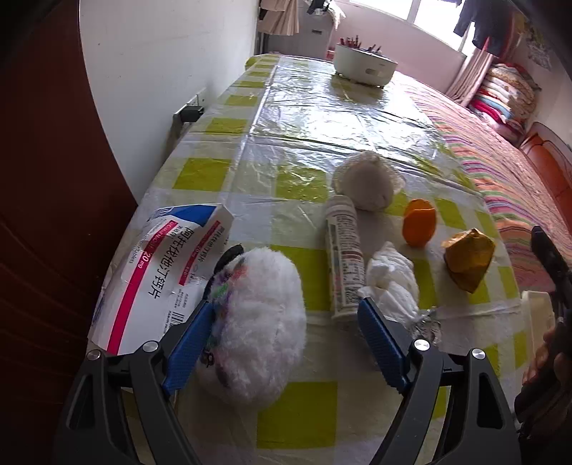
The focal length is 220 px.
Q: What's the depth to the fluffy white toy seen at (257, 322)? (in cm) Number only.
A: 9.9
Q: What's the depth to the white tube seen at (343, 257)? (in cm) Number only.
A: 16.0
Q: What's the depth to the point at (264, 175)? (in cm) Number only.
A: 23.5
Q: What's the depth to the point at (111, 288)? (in cm) Number only.
A: 10.1
Q: What's the depth to the point at (181, 284)? (in cm) Number only.
A: 13.9
